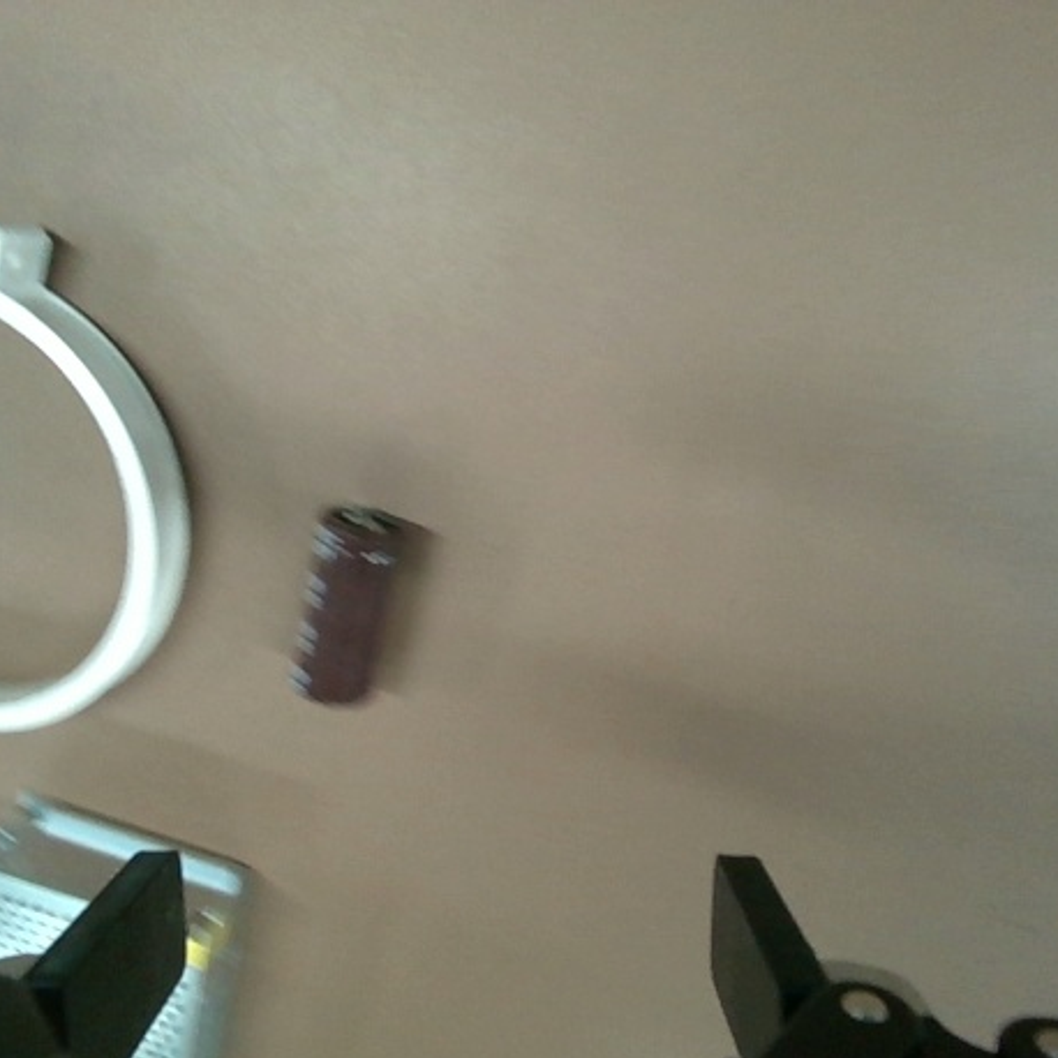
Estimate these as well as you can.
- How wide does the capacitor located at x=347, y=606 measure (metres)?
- 0.027 metres
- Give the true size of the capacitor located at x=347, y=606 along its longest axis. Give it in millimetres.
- 66 millimetres
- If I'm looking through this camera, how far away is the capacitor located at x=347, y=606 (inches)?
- 11.3 inches
